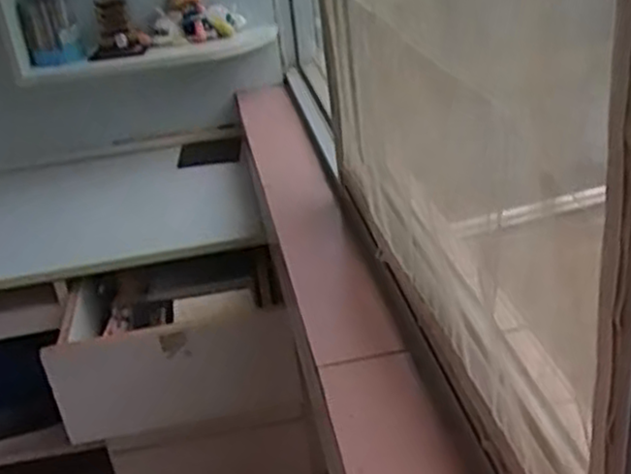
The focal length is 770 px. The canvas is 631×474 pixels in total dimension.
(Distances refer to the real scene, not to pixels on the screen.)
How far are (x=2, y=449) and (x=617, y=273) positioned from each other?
1.56 metres

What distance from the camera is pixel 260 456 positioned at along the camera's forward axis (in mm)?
1660

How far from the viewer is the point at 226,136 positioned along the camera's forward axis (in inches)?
68.07

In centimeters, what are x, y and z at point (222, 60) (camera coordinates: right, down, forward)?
(-19.2, -36.5, 160.5)

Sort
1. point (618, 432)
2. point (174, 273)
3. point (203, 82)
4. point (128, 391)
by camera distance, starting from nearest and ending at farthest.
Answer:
point (618, 432), point (128, 391), point (174, 273), point (203, 82)

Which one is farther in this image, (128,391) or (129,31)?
(129,31)

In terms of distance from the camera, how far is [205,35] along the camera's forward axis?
5.073 feet

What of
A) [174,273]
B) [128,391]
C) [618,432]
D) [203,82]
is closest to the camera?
[618,432]

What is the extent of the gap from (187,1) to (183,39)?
0.253 feet

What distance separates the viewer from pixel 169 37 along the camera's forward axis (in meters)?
1.55

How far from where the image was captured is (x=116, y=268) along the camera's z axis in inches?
55.05

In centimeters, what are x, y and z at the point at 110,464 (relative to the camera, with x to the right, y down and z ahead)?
(-42.4, 47.1, 160.1)

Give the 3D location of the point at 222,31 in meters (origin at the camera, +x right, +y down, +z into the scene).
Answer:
(-0.188, -0.414, 1.565)

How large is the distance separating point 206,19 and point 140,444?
0.87 meters

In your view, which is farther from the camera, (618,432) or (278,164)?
(278,164)

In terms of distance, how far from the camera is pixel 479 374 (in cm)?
64.1

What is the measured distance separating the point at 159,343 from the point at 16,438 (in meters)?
0.58

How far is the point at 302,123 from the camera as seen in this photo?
4.788ft

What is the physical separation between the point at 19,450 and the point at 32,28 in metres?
0.85

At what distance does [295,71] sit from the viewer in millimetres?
1680

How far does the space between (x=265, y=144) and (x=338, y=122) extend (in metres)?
0.35

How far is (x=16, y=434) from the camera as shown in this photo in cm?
166.6
